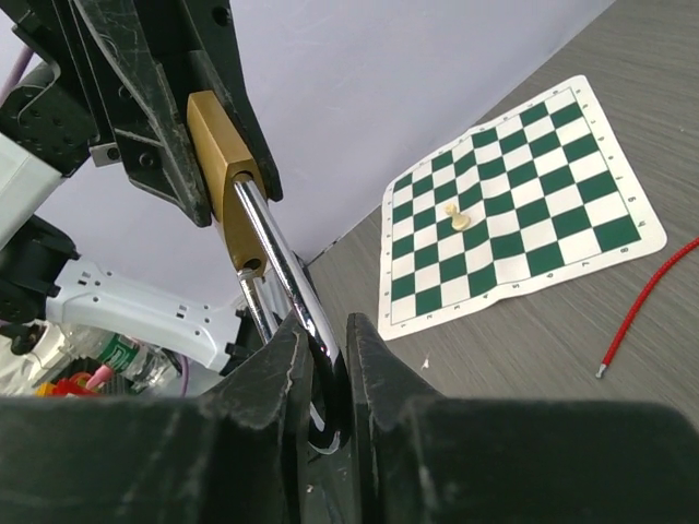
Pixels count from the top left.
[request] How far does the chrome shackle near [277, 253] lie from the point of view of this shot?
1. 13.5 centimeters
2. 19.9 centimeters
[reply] 1.
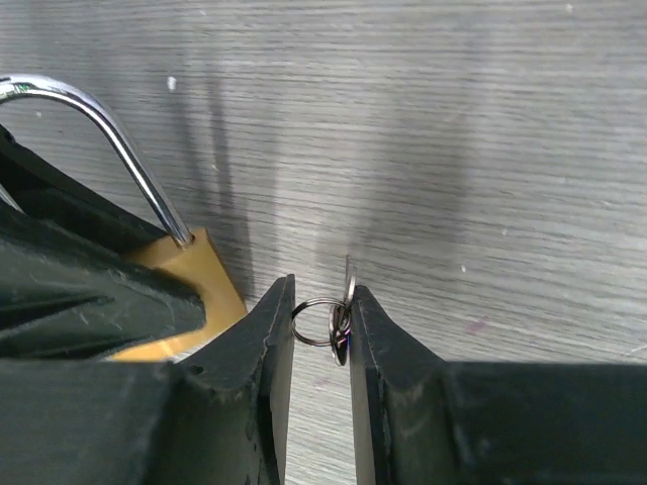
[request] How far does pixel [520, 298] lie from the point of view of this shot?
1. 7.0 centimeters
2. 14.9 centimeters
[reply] 2.
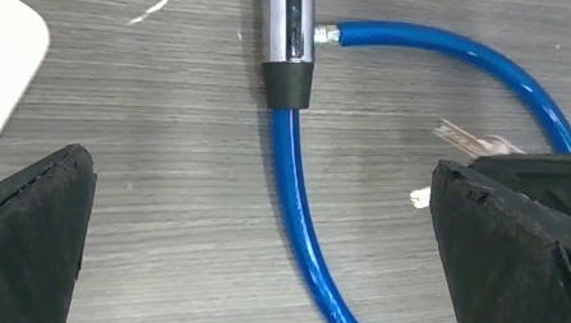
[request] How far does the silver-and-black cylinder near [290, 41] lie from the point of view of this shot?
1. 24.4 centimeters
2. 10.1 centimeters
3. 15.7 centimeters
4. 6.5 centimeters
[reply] 1.
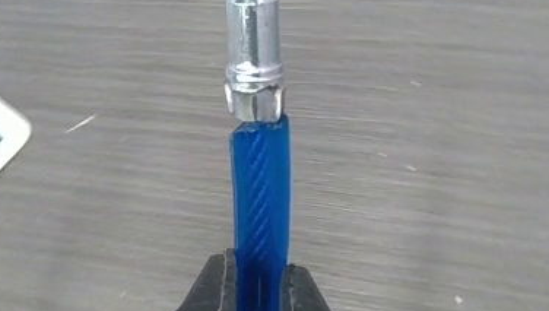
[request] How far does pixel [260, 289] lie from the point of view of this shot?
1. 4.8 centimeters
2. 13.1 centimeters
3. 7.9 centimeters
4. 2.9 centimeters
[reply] 2.
